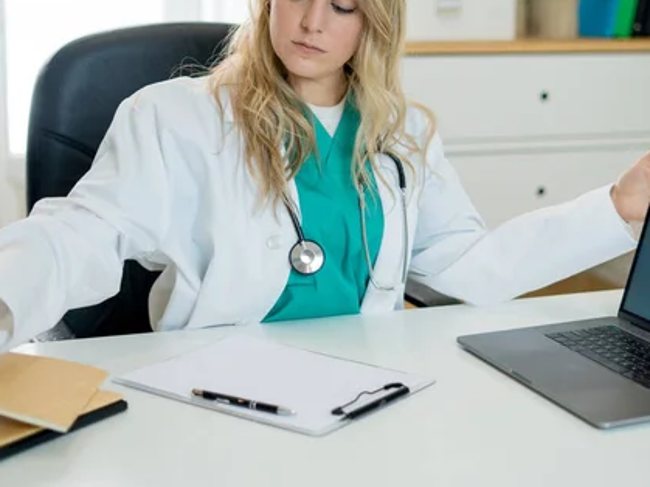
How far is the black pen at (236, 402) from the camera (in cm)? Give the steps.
Opposite edges: (191, 391), (292, 413)
Physical span parallel to the image plane ≈ 9.8 cm
Apparent span = √((292 - 191)² + (413 - 391)²) = 103 px
Focal length ≈ 1150 px
Distance = focal length · physical span / apparent span = 1150 · 9.8 / 103 = 109.4 cm
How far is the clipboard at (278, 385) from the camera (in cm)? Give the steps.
Opposite edges: (117, 379), (432, 381)
Physical span parallel to the image plane ≈ 32.0 cm
Apparent span = √((432 - 117)² + (381 - 379)²) = 315 px
Distance = focal length · physical span / apparent span = 1150 · 32.0 / 315 = 116.8 cm
